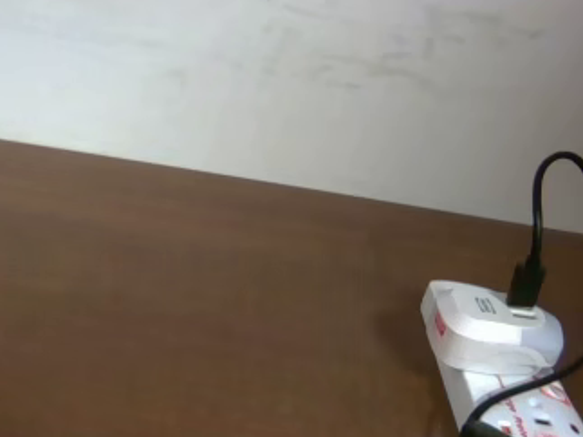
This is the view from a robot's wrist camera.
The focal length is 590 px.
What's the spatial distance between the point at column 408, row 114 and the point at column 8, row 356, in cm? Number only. 44.2
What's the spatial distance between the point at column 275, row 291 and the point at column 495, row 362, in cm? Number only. 15.9
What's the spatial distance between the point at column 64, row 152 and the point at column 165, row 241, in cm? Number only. 20.4
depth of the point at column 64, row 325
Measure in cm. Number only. 36.4
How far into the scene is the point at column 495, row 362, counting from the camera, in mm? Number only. 372
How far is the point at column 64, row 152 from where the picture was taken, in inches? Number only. 23.9
